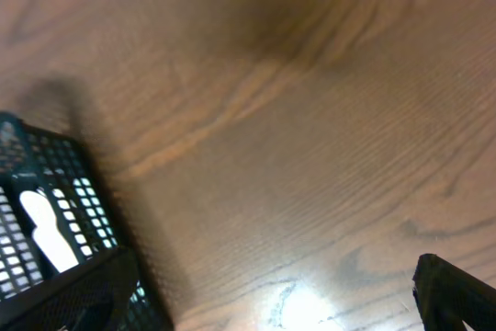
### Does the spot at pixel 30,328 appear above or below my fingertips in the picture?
below

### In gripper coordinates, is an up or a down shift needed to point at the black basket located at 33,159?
down

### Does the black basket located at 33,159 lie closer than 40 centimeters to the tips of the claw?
yes

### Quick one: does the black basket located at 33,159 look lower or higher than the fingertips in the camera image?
higher

